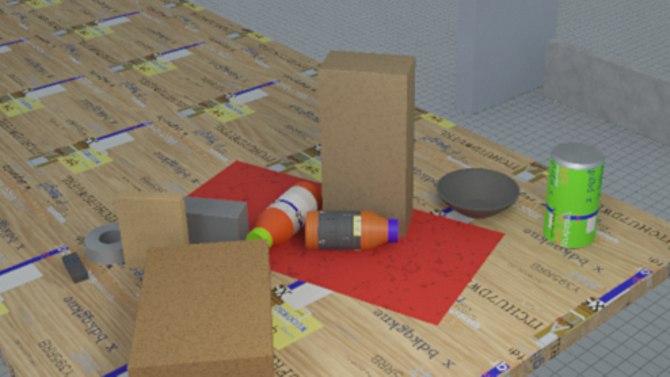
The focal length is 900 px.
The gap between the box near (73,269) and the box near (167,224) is 4.5 centimetres.
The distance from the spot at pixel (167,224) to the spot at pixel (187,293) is 13.1 centimetres.
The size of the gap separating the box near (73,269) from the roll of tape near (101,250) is 1.2 centimetres.
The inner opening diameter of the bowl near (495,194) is 10.5 centimetres.
